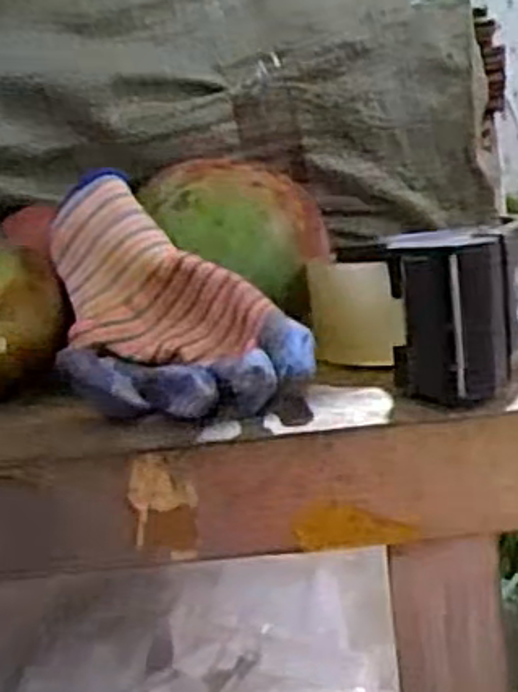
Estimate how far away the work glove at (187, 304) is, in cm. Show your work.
Edges: (57, 211), (310, 420)
True size ≈ 14.5 cm
Size in the image = √((310 − 57)² + (420 − 211)²) = 328 px
Focal length ≈ 950 px
Distance from the camera = focal length × true size ÷ size in the image = 950 × 14.5 ÷ 328 = 42.0 cm
